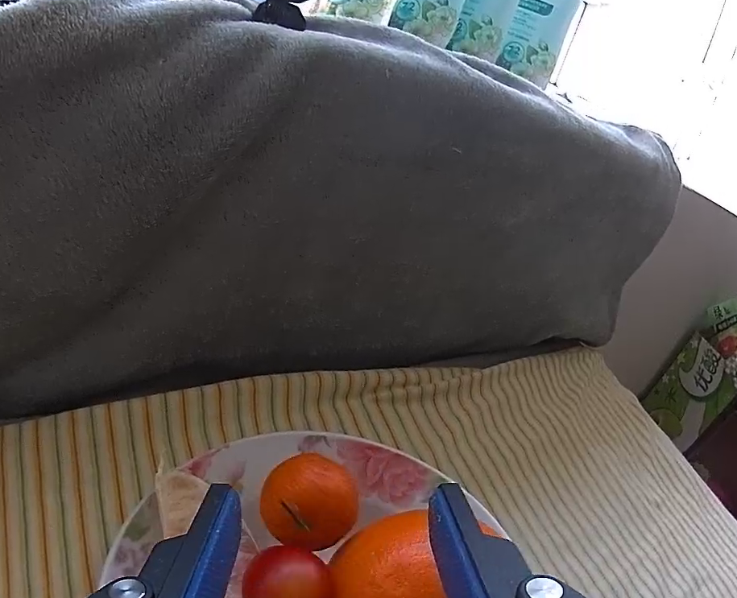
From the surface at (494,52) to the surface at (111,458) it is 44.5 cm.
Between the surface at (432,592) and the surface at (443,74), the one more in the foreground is the surface at (432,592).
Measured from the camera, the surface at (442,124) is 22.8 cm away.
